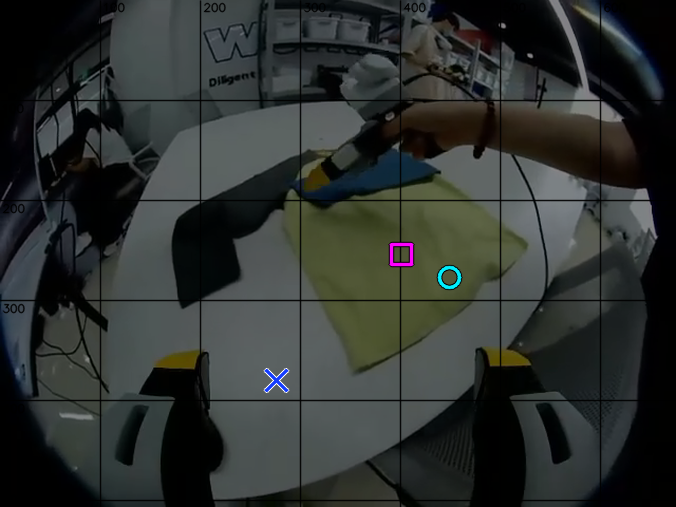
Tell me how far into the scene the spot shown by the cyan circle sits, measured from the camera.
Around 25.5 cm
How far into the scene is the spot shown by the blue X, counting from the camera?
Around 16.9 cm
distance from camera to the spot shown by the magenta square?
Around 27.5 cm
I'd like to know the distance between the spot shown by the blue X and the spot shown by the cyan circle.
Around 22.5 cm
